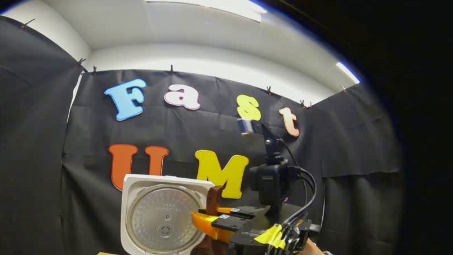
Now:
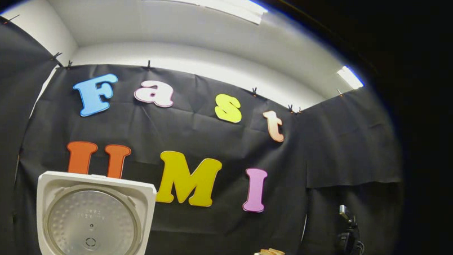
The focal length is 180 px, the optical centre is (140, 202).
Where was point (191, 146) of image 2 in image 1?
[220, 144]
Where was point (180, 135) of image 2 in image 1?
[209, 135]
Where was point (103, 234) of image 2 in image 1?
[175, 223]
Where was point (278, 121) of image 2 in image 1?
[293, 117]
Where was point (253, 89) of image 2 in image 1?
[268, 88]
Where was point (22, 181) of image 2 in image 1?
[67, 184]
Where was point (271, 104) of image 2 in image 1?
[285, 100]
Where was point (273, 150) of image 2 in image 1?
[291, 144]
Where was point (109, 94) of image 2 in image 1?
[141, 99]
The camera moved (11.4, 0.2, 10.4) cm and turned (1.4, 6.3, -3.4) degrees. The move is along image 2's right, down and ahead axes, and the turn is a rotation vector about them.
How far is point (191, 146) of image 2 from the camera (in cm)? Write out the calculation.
Match in image 1: (220, 144)
Lens distortion: too large to triangulate
Estimated depth ≈ 84.9 cm
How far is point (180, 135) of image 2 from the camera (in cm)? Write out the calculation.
Match in image 1: (209, 135)
Lens distortion: too large to triangulate
Estimated depth ≈ 84.3 cm
